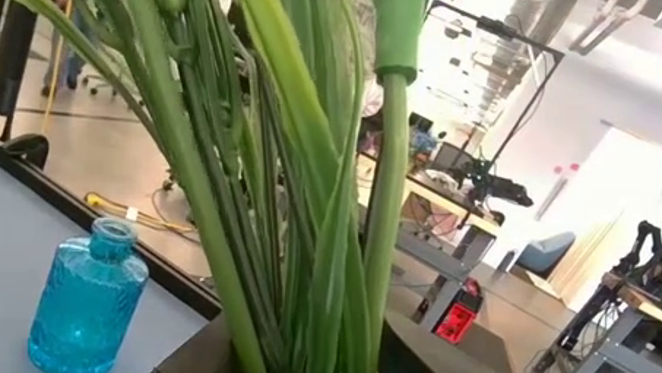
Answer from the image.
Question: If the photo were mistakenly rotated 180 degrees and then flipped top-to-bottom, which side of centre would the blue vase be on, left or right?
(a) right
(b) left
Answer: a

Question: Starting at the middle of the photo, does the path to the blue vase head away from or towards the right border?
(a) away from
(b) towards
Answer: a

